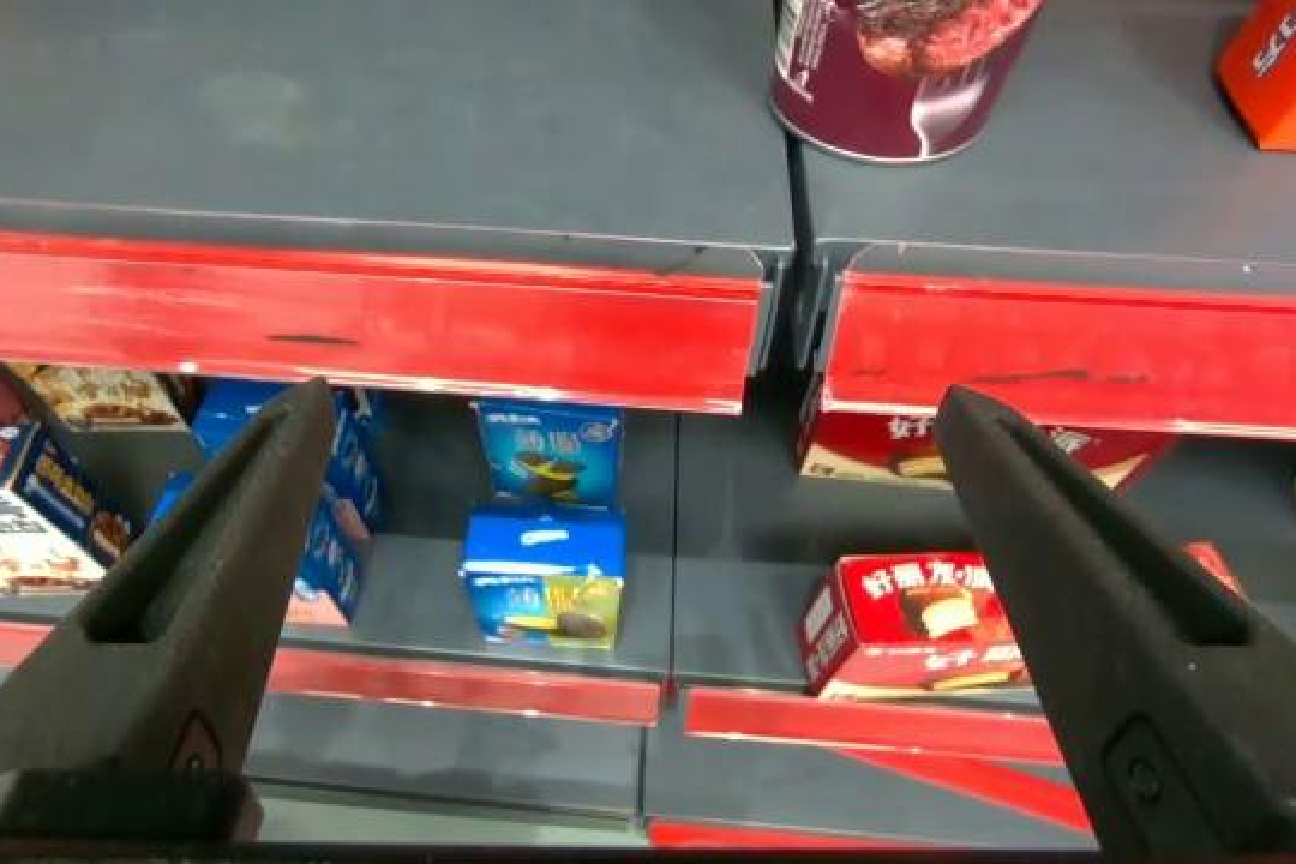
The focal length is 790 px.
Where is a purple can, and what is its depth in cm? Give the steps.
Location: (891, 70)
Edges: (774, 81), (1004, 81)
Size in pixels = 1004 - 774 = 230 px
Real size ≈ 6.2 cm
Distance from the camera = focal length * real size / size in pixels = 790 * 6.2 / 230 = 21.3 cm
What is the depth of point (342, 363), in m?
0.24
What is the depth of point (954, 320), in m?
0.21
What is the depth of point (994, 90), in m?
0.22
